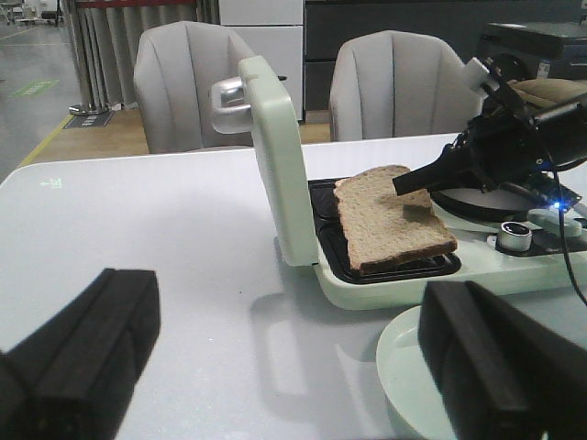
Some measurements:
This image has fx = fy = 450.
How far is the point at (127, 365) located from the point at (105, 342)?
[a] 9 mm [b] 20 mm
a
Which is more close to camera, the point at (105, 342) or the point at (517, 231)?
[a] the point at (105, 342) [b] the point at (517, 231)
a
what is distance of the point at (555, 346) to the camera
[a] 42 mm [b] 24 mm [c] 75 mm
c
Quick one: depth of the point at (257, 120)?
[a] 212 mm [b] 365 mm
b
hey which is further back, the point at (127, 365) or the point at (27, 291)
[a] the point at (127, 365) [b] the point at (27, 291)
b
